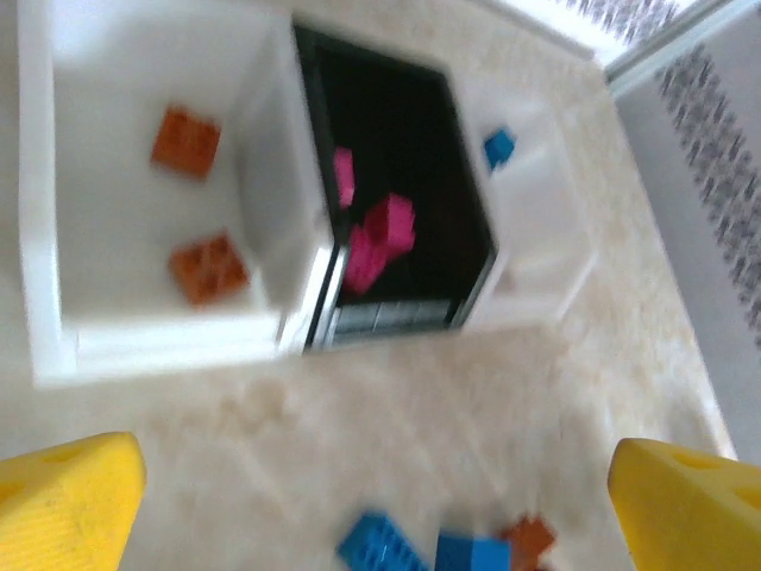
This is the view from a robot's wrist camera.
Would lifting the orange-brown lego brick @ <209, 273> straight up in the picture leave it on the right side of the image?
no

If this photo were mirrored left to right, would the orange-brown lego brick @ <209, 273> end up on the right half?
yes

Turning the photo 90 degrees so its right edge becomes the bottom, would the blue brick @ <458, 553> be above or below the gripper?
below

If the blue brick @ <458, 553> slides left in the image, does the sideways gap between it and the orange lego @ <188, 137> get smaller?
yes

